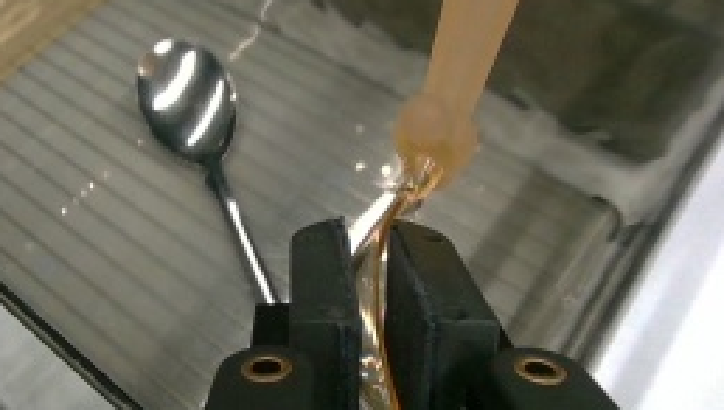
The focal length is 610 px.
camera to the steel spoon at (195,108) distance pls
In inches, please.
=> 8.5 in.
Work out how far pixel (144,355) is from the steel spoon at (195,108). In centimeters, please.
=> 8.8 cm.
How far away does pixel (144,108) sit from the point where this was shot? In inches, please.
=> 8.6 in.
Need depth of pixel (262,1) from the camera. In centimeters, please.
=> 26.7 cm.
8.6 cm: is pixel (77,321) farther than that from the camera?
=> Yes.
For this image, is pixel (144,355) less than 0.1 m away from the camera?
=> No.
